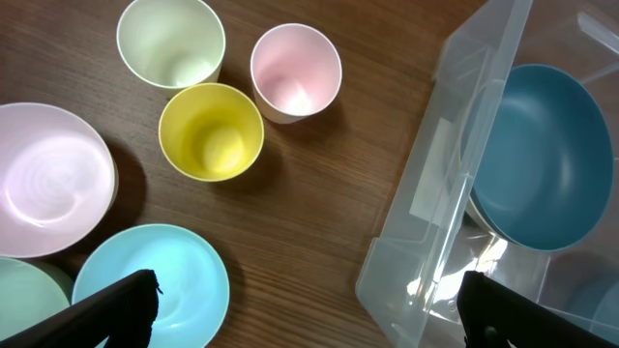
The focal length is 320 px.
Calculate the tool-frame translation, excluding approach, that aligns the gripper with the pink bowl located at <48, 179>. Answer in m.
Left: 0.236 m, down: 0.055 m
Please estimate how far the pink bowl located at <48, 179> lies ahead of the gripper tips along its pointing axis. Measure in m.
Roughly 0.178 m
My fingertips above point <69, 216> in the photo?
No
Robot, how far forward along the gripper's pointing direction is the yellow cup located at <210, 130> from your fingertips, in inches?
Roughly 9.1 in
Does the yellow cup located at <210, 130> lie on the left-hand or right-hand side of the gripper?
Left
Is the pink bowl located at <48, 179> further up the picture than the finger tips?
Yes
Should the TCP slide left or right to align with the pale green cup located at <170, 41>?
Left
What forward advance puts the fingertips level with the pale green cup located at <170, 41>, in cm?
Roughly 24.5 cm
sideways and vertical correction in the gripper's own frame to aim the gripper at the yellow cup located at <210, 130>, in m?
Left: 0.100 m, down: 0.027 m
